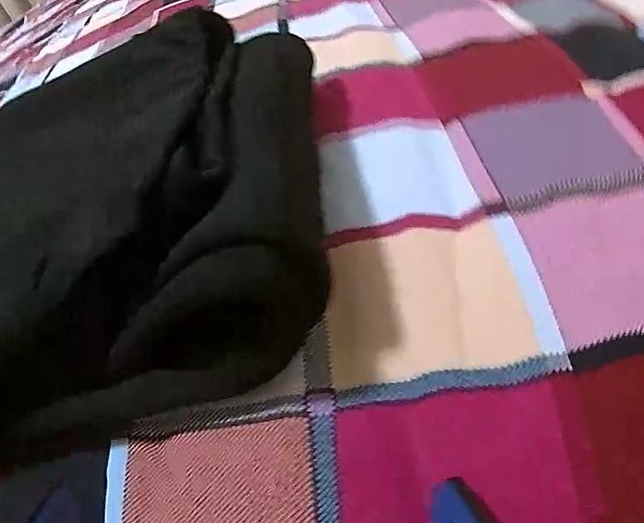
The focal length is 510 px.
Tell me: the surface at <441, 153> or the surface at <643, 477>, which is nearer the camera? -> The surface at <643, 477>
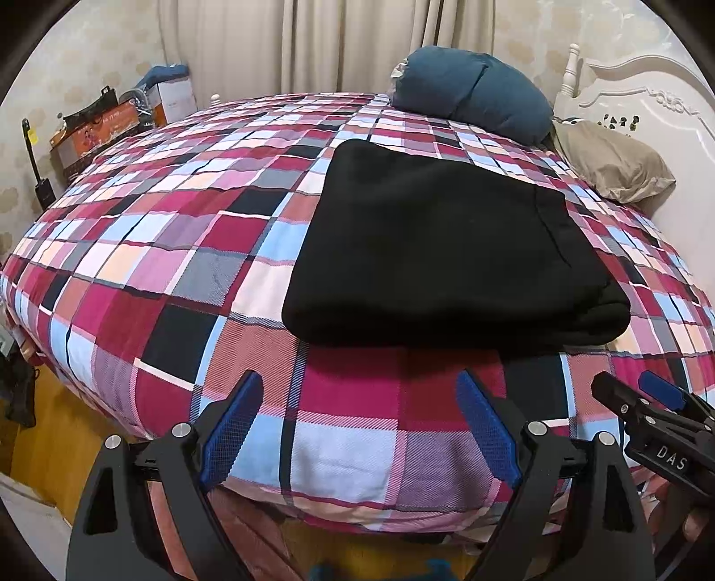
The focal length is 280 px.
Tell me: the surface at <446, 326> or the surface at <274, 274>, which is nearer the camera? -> The surface at <446, 326>
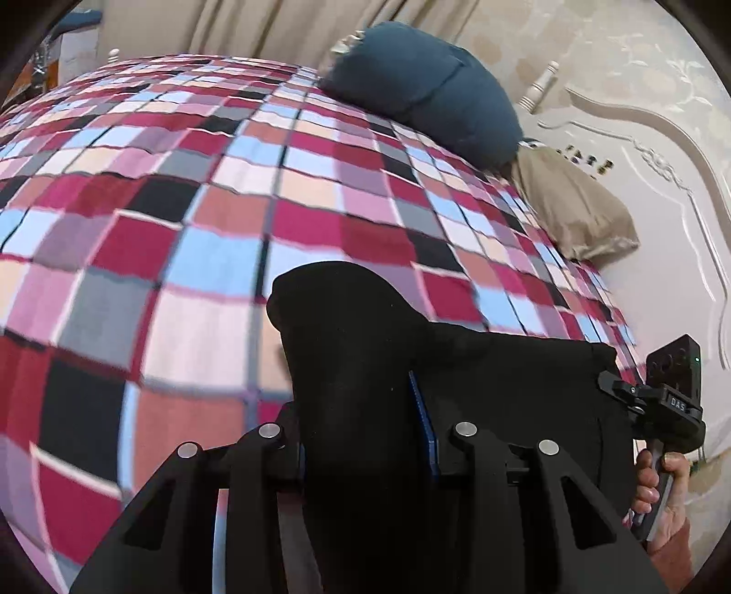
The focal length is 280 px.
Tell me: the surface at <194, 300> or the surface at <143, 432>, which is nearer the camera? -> The surface at <143, 432>
